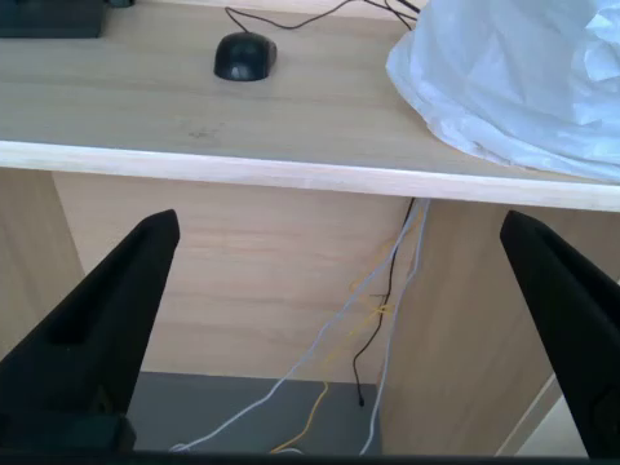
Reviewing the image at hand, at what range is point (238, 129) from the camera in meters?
0.305

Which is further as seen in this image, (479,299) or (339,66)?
(479,299)

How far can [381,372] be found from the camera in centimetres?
111.3

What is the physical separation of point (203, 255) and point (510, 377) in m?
0.659

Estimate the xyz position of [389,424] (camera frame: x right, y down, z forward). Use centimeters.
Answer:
(19.4, 47.3, 102.7)

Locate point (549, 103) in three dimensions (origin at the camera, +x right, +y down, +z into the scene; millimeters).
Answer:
(139, -75, 245)

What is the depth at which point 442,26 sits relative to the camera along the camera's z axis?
0.326 meters

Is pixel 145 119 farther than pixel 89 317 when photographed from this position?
Yes

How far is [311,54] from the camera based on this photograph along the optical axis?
0.487m

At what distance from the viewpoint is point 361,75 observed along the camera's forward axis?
0.436m

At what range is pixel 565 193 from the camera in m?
0.273

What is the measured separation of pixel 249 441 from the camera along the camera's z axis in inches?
42.02

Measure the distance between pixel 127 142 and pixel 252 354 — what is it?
957 mm

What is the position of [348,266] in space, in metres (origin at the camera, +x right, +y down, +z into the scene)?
(0.084, 0.078, 0.942)

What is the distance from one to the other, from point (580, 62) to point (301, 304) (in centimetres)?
85.9

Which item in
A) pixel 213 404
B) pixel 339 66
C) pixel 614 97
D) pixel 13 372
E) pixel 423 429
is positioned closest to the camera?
pixel 13 372

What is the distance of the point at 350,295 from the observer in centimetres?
99.0

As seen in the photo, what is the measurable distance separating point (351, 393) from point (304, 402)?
0.134 m

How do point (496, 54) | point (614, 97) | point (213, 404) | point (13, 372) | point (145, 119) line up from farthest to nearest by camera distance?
1. point (213, 404)
2. point (145, 119)
3. point (496, 54)
4. point (614, 97)
5. point (13, 372)

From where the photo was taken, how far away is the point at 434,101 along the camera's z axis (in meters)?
0.313

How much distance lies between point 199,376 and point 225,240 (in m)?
0.481

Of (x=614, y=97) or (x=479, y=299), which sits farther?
(x=479, y=299)

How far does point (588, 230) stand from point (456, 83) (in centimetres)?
21.3
